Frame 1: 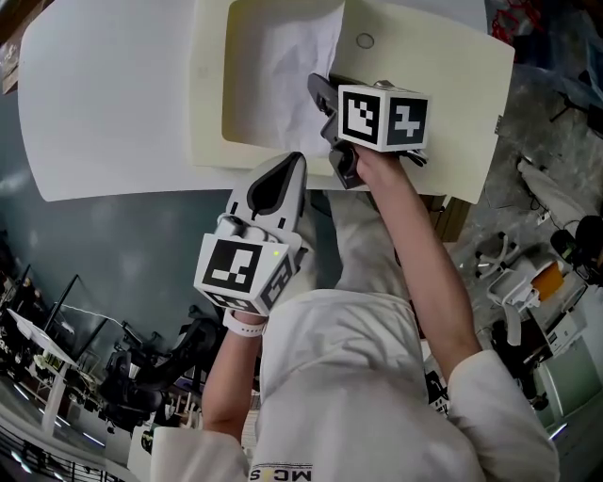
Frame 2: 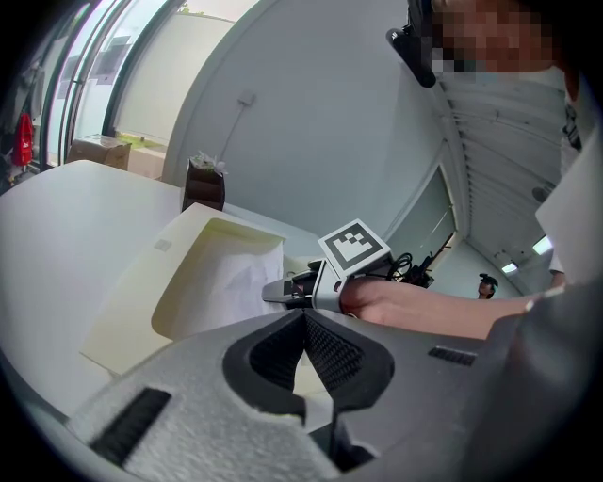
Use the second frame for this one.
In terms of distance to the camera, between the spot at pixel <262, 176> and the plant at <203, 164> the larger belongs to the spot at pixel <262, 176>.
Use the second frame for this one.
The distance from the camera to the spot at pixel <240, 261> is 27.2 centimeters.
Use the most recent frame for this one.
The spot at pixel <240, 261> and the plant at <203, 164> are 30.2 centimeters apart.
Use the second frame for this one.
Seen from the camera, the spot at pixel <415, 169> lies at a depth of 127.4 centimeters.
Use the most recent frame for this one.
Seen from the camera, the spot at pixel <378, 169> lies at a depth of 114.1 centimeters.
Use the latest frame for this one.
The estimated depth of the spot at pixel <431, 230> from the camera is 226.7 centimeters.
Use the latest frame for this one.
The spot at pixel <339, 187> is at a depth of 114.9 centimeters.
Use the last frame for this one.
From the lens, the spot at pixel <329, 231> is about 139.5 centimeters away.
